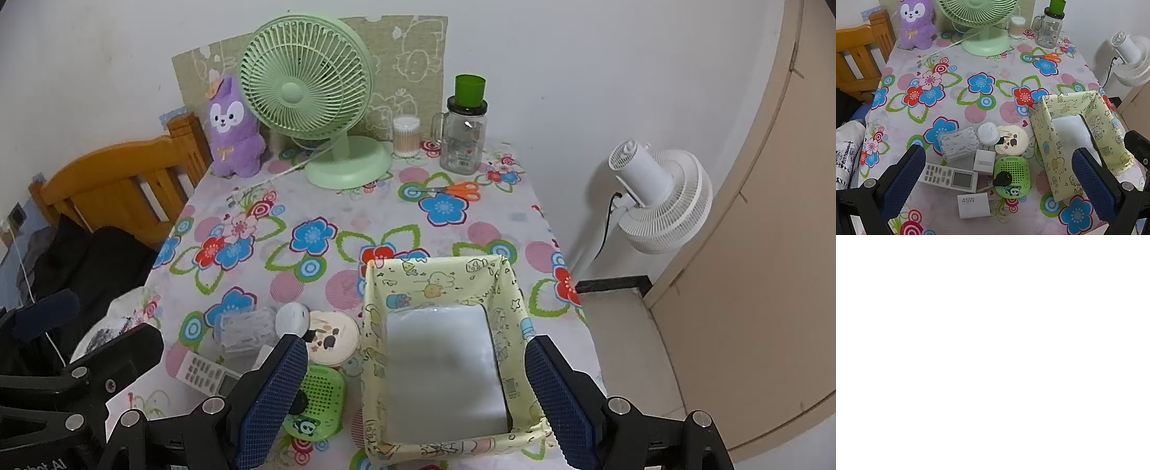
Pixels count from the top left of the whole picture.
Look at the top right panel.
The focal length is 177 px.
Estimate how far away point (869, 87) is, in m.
0.719
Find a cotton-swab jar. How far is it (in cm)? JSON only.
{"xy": [1017, 27], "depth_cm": 60.9}
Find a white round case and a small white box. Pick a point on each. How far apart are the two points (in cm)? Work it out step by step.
White round case: pixel (987, 133), depth ≈ 37.0 cm
Small white box: pixel (985, 160), depth ≈ 33.3 cm
Offset in the image plane ≈ 4.8 cm
Depth offset = 37.0 - 33.3 = 3.7 cm
Straight-line distance = √(offset in the image plane² + depth offset²) = √(4.8² + 3.7²) = 6.1 cm
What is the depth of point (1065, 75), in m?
0.539
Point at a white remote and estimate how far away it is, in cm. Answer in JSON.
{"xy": [949, 176], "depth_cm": 30.8}
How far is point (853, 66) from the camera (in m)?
0.636
